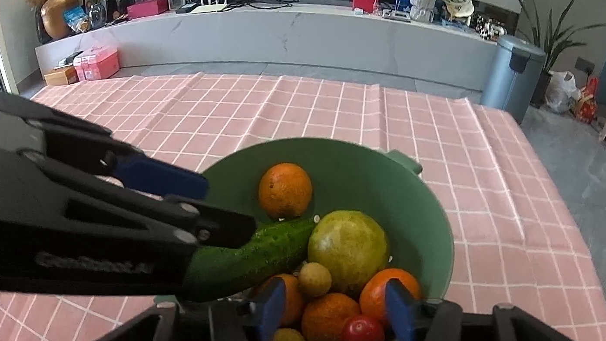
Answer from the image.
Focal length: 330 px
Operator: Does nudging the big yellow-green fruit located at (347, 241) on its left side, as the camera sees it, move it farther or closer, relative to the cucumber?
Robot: farther
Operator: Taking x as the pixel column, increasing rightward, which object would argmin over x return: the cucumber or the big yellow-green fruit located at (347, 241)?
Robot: the cucumber
